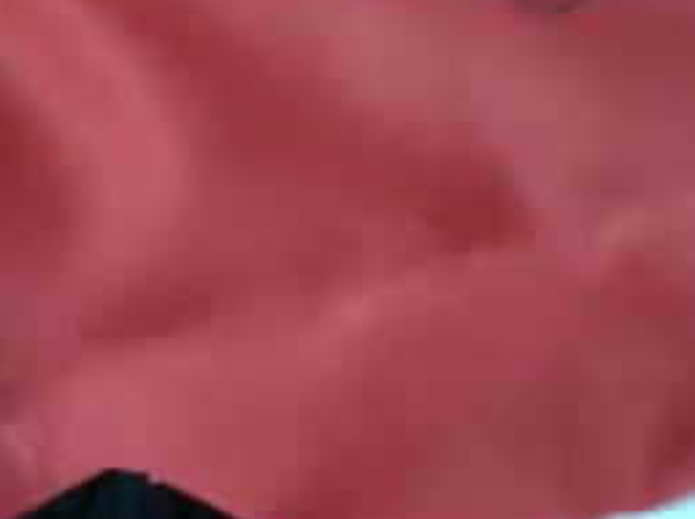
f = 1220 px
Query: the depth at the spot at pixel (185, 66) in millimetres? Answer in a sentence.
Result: Its depth is about 139 millimetres.
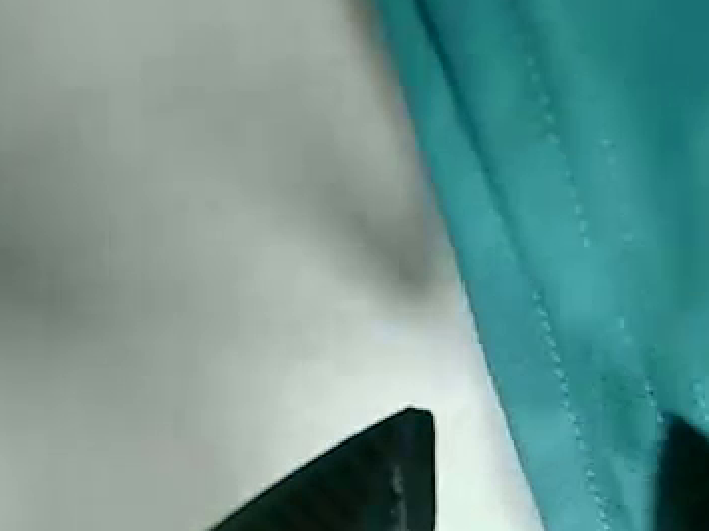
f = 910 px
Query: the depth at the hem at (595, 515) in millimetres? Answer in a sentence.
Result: Its depth is about 144 millimetres.
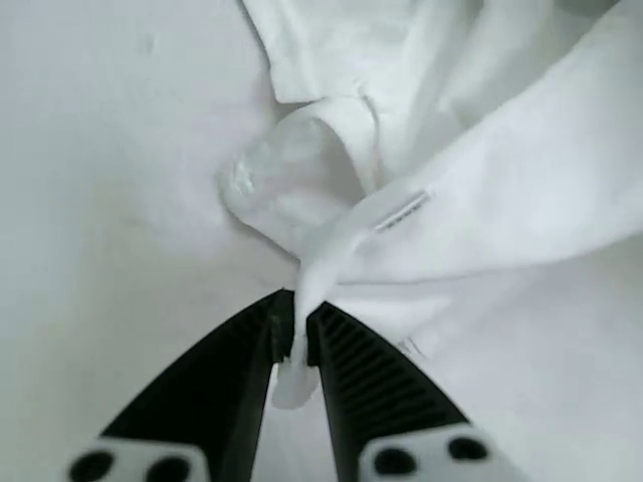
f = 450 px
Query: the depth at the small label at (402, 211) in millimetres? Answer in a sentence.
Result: Its depth is about 148 millimetres.
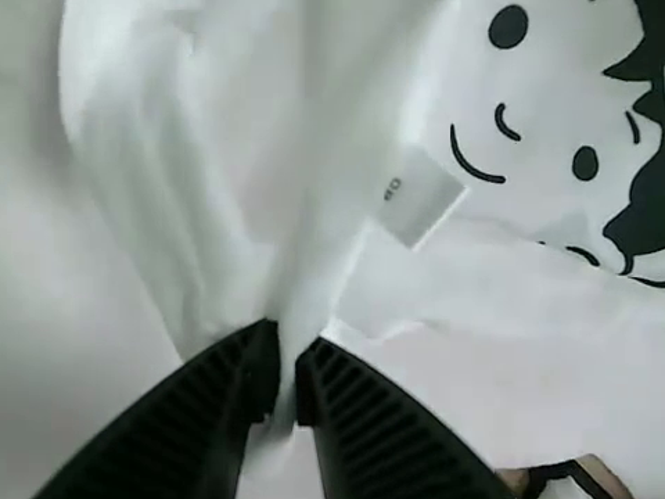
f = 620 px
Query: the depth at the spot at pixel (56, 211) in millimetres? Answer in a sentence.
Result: Its depth is about 190 millimetres.
